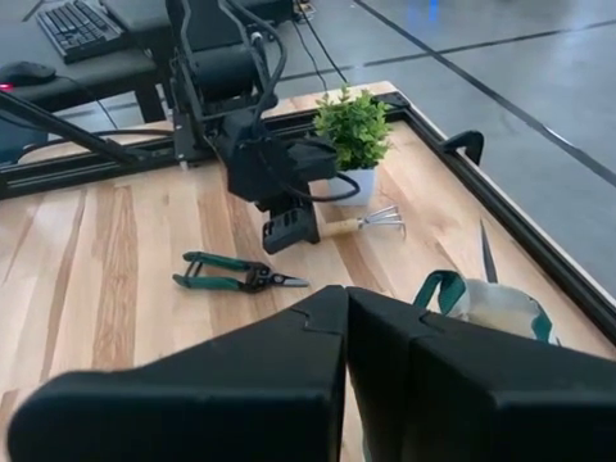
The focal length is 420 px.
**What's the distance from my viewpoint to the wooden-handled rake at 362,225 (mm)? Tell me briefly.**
Roughly 589 millimetres.

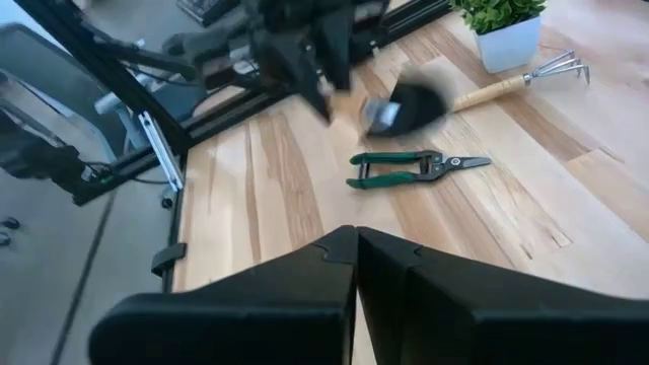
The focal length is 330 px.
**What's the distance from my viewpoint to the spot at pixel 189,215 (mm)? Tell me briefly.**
Roughly 535 millimetres.

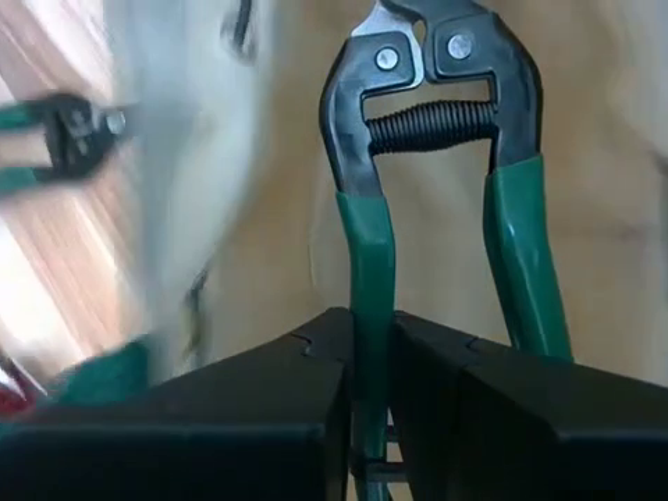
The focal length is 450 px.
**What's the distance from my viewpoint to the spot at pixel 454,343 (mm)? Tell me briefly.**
Roughly 73 millimetres.

